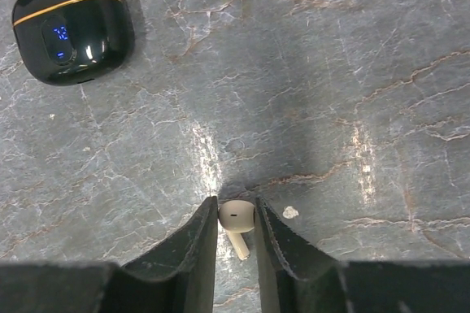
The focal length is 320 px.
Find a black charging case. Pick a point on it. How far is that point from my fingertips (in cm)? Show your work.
Where the fingertips would meet: pixel (236, 205), depth ≈ 14.9 cm
Black charging case: pixel (71, 21), depth ≈ 13.6 cm
Ahead = object depth - fingertip depth = 13.6 - 14.9 = -1.3 cm
Right of the fingertips ≈ -7.1 cm
Down from the fingertips ≈ -8.1 cm
Distance = sqrt(ahead^2 + right^2 + down^2) = sqrt((-1.3)^2 + (-7.1)^2 + (-8.1)^2) = 10.8 cm
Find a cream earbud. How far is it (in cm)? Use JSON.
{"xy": [236, 213], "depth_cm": 14.3}
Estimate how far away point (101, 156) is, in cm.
16.8
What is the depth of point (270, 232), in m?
0.099
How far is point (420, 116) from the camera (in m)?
0.137
